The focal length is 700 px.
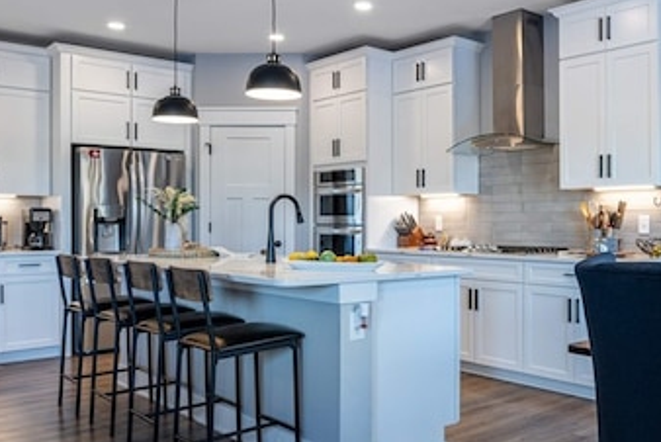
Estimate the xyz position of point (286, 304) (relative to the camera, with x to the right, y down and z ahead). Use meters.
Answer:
(-0.20, 0.40, 3.45)

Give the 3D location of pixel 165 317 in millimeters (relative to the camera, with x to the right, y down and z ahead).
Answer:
(-823, 495, 3784)

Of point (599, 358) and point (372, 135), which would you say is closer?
point (599, 358)

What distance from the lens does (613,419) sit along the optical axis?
1.53 meters

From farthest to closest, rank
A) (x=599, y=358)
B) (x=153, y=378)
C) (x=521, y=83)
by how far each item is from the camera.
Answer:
(x=521, y=83) → (x=153, y=378) → (x=599, y=358)

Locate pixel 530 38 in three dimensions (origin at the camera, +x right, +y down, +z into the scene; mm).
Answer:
(1513, -1385, 5139)

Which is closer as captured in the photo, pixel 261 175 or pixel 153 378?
pixel 153 378

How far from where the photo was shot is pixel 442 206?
623 centimetres

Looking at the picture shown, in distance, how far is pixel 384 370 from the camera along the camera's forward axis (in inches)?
127

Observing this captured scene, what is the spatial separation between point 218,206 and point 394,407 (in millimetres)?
3988

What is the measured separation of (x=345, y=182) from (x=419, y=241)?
2.85 feet

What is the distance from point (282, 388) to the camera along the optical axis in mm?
3457

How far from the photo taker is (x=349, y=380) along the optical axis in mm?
3067

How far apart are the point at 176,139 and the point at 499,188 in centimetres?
311

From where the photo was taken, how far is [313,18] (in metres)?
5.65

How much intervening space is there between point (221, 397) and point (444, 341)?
1.21 meters

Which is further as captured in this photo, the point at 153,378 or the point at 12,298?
the point at 12,298

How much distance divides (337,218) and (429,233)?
33.3 inches

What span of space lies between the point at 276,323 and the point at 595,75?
272 cm

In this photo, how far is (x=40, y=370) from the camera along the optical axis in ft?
18.9

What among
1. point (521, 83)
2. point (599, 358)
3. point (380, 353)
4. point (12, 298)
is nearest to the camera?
point (599, 358)

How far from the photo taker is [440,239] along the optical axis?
6.10 m

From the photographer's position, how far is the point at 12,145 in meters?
6.33
